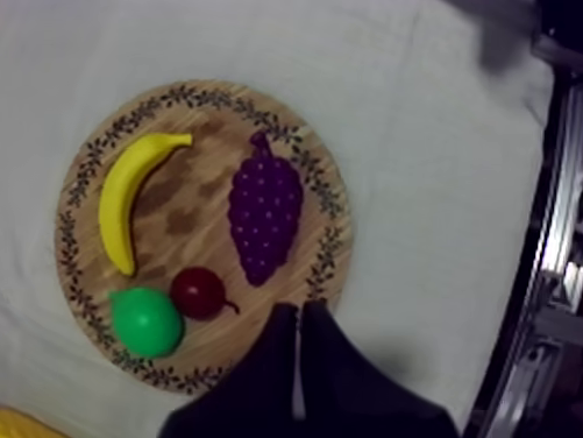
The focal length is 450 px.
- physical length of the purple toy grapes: 0.133 m
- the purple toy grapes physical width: 0.064 m
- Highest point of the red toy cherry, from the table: 0.046 m
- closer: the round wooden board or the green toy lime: the green toy lime
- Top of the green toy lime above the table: 0.060 m
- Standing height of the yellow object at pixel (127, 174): 0.039 m
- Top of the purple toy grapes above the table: 0.053 m
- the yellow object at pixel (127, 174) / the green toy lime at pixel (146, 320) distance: 0.149 m
